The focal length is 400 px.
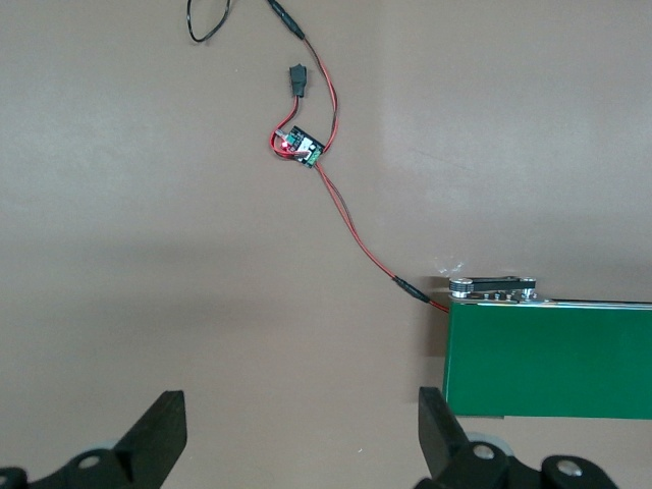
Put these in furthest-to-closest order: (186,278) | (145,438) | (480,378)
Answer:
(186,278) > (480,378) > (145,438)

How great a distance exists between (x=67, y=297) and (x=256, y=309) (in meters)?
0.265

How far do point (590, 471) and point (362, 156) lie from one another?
1.551 feet

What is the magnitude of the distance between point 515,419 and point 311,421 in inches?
12.06

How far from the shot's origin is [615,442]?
594mm

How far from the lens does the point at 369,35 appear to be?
510 millimetres

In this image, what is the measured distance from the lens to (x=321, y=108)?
52.2 centimetres

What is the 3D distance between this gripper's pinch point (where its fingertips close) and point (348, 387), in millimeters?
437

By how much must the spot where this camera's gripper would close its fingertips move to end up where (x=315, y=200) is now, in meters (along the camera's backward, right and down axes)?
(-0.374, -0.009, -0.129)

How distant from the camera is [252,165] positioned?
1.741 feet

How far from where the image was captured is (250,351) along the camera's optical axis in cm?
56.7

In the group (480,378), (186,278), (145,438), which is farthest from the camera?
(186,278)

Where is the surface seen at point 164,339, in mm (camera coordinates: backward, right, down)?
(-562, -235, 130)

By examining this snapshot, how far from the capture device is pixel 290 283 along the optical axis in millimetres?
554

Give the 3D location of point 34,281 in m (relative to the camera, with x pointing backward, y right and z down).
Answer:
(-0.546, -0.412, 0.046)

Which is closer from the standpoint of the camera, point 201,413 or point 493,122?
point 493,122

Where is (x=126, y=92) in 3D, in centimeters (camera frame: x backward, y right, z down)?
(-51.5, -26.6, -20.6)

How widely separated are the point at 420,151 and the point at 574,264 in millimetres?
273

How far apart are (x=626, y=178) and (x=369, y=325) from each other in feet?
1.343

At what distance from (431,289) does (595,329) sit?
0.680 feet

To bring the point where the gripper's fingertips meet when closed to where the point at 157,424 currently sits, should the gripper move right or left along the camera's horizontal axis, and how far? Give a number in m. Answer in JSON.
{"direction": "left", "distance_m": 0.045}

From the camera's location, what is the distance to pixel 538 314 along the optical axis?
492mm

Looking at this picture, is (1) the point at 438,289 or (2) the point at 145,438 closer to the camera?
(2) the point at 145,438

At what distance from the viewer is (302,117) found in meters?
0.523

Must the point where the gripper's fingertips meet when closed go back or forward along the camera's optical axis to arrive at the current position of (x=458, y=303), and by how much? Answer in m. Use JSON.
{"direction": "forward", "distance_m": 0.328}

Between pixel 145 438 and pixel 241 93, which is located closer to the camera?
pixel 145 438

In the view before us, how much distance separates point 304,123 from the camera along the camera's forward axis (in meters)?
0.524
